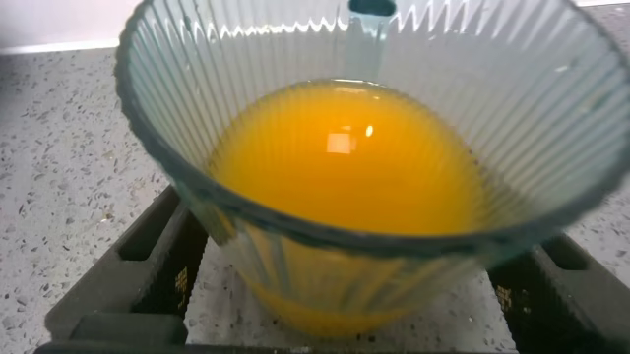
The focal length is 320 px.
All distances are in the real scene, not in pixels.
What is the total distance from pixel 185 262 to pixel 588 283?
0.098 metres

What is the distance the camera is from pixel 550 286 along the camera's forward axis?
0.238 ft

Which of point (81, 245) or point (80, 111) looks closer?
point (81, 245)

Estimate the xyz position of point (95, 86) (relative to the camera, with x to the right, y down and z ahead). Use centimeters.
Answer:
(-13.8, -6.0, 20.2)

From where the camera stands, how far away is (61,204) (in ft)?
0.502

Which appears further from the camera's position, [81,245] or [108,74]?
[108,74]

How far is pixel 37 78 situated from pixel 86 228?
0.128 meters

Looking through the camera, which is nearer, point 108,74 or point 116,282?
point 116,282

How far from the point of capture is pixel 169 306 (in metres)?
0.078

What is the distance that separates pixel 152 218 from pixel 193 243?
13 mm

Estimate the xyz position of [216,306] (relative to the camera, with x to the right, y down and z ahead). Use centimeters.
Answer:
(-3.9, 5.1, 12.9)

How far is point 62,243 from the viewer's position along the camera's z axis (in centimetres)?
14.2

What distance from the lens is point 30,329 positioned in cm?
12.1

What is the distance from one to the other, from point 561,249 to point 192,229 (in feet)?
0.321

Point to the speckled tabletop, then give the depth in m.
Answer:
[59,147], 0.172 m

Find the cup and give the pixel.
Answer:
(364, 156)

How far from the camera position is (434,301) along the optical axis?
13.3cm

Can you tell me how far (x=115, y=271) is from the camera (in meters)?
0.071

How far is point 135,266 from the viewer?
0.237 feet
